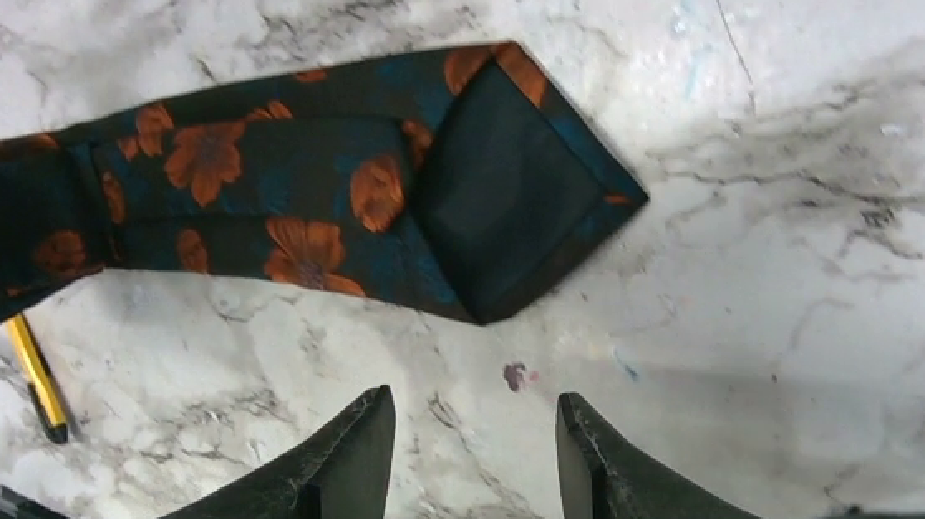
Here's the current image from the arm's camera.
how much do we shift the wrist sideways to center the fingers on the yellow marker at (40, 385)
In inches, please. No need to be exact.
Left: 10 in.
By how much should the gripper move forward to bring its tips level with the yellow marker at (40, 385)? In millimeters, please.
127 mm.
